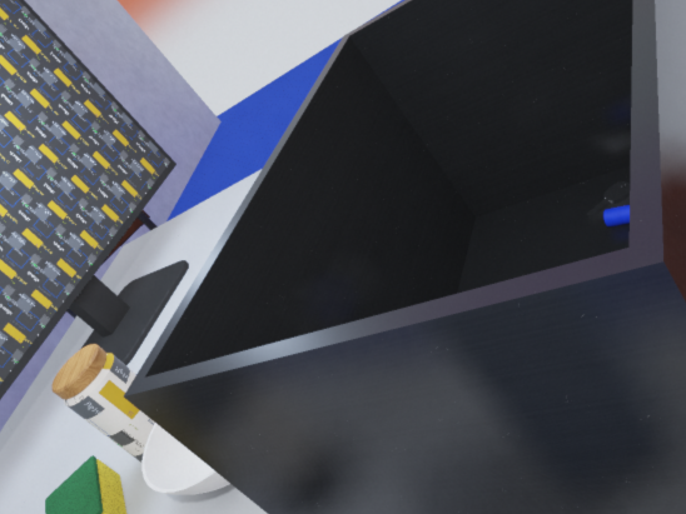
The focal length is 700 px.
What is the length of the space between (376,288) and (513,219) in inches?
7.50

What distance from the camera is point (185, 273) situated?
107.7 centimetres

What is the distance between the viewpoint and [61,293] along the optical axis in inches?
39.22

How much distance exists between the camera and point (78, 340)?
115.8 cm

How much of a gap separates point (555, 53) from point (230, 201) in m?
0.743

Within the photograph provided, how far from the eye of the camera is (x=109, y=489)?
70.1 centimetres

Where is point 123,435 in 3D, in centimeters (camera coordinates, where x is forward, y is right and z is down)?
(69.9, -21.8, 17.8)

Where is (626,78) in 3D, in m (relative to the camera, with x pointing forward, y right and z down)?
(0.543, 0.223, -0.141)

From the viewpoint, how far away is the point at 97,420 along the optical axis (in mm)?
687

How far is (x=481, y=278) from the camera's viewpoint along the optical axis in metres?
0.611

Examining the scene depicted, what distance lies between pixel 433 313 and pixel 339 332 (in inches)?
1.73

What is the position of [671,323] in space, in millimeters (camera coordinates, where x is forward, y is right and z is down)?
(208, 99, 20)

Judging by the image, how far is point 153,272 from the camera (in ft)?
3.755

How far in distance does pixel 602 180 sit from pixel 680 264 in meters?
0.421

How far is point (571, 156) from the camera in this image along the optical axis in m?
0.607

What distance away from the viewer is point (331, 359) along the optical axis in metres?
0.273

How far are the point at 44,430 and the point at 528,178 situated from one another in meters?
0.740
